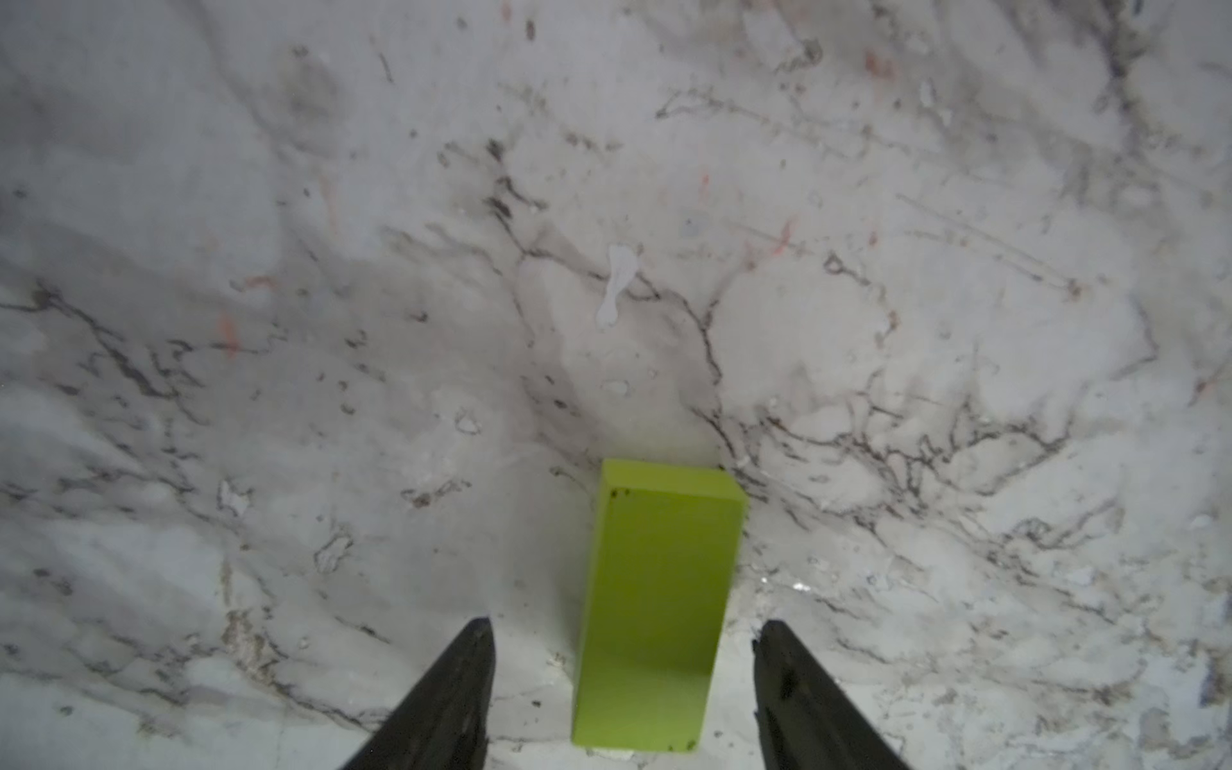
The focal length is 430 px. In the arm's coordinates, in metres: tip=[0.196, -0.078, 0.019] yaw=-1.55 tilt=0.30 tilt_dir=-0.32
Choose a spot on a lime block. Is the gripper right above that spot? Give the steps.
Lime block: pixel (656, 601)
Going straight down, the gripper lands at: (622, 636)
Error right in the image ~ 0.007 m
Error up in the image ~ 0.010 m
Image right, in the arm's axes = (cos(yaw), sin(yaw)) = (cos(-1.55), sin(-1.55)) = (0.021, -1.000)
Image up, in the arm's axes = (-sin(yaw), cos(yaw)) = (1.000, 0.021)
Move = error right * image right + error up * image up = 0.007 * (0.021, -1.000) + 0.010 * (1.000, 0.021) = (0.010, -0.007) m
Goal = tip + move = (0.196, -0.078) + (0.010, -0.007) = (0.206, -0.085) m
Distance to move = sqrt(0.010**2 + (-0.007)**2) = 0.012 m
Lined up (within 0.02 m)? 0.012 < 0.02, so yes
